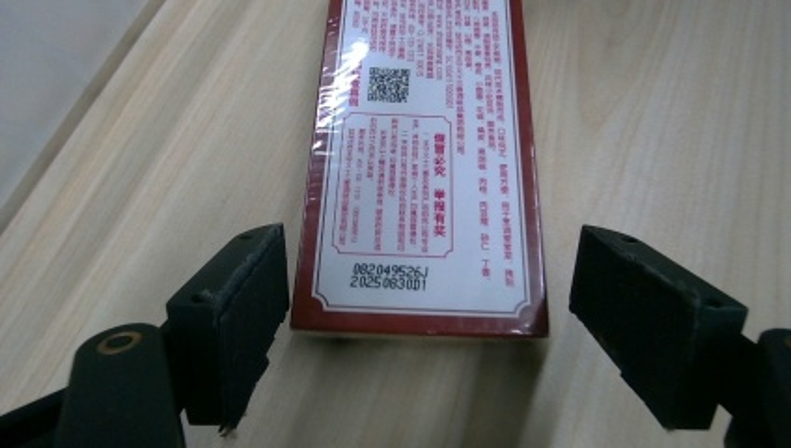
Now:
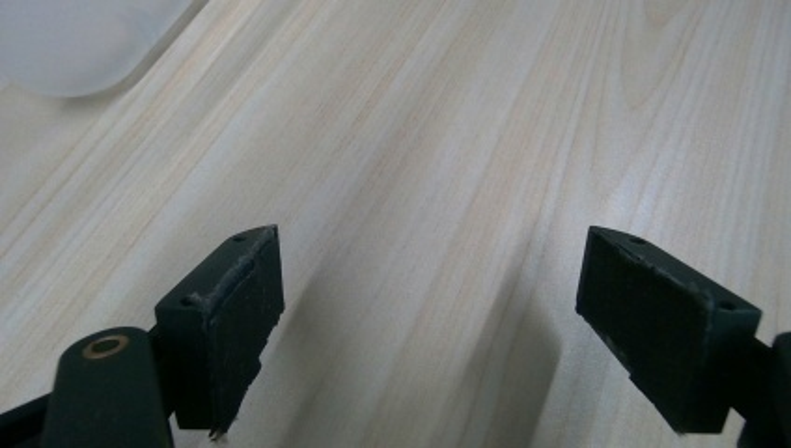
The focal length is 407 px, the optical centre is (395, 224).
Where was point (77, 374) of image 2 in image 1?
on the gripper
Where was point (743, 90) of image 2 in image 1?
[688, 208]
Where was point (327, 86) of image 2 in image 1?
[209, 248]
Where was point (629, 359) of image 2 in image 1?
on the gripper
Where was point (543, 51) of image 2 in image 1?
hidden
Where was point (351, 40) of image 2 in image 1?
[238, 181]
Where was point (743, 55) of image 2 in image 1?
[687, 161]
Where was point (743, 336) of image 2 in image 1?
on the gripper
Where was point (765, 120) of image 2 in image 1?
[712, 246]
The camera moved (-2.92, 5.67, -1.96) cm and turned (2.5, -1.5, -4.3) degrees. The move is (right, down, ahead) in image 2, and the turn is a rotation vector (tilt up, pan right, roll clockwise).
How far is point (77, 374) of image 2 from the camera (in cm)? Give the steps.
Match in image 1: it moves with the camera, so can't triangulate
Depth by eye ≈ 5.5 cm
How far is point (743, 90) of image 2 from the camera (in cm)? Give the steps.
Match in image 1: (688, 208)
Lens distortion: small
With the camera's turn undone = (688, 208) rotated by (-2.5, 1.5, 4.3) degrees = (704, 248)
Shift in y = 248 - 90 = 158 px
Pixels from centre = 248 - 224 = 24 px
Depth = (focal length * move down - pixels from centre * move ahead) / shift = (407 * 5.67 - 24 * (-1.96)) / 158 = (2307.69 - (-47.04)) / 158 = 2354.73 / 158 = 14.9 cm
